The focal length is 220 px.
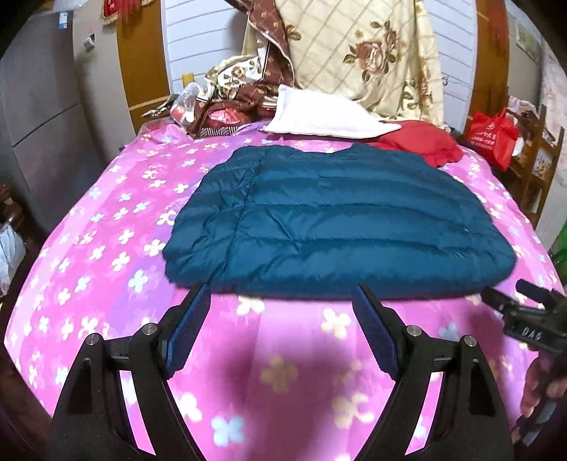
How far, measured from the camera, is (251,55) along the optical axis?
2.431ft

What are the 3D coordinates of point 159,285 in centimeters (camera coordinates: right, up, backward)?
(-17.7, -7.8, -27.6)

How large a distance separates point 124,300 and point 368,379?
0.342 m

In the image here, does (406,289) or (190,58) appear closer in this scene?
(406,289)

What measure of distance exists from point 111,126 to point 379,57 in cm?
167.0

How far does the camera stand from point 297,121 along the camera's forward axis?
2.043 ft

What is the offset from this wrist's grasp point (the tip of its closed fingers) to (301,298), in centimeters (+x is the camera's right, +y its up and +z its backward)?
(2.7, -4.9, -13.4)

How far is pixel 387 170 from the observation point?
305 mm

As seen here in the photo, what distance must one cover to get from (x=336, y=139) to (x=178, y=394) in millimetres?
726

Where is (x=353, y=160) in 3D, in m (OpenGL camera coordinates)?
(0.120, 0.118, -0.333)

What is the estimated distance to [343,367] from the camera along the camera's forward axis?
0.198m

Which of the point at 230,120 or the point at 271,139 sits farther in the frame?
the point at 230,120

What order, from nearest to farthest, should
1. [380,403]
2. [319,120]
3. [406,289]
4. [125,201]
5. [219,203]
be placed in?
1. [380,403]
2. [406,289]
3. [219,203]
4. [125,201]
5. [319,120]

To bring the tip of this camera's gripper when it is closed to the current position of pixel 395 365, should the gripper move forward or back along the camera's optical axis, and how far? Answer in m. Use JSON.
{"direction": "back", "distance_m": 0.071}

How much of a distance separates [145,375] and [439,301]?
33.8cm

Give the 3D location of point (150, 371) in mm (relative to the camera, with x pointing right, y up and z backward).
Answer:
(-42, -45, -50)

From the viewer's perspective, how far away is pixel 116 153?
3.986 feet

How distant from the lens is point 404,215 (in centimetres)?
24.8

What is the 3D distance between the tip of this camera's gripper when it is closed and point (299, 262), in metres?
0.099

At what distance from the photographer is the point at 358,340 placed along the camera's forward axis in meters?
0.219

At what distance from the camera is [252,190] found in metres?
0.301

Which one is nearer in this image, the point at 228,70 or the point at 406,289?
the point at 406,289

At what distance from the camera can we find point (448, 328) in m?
0.210

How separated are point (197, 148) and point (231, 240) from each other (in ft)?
1.677

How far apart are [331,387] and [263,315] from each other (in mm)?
117

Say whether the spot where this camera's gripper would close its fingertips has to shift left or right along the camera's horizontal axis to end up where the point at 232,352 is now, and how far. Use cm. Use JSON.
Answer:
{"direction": "left", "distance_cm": 5.4}

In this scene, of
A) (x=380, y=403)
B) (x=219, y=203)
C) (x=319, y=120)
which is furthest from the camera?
(x=319, y=120)
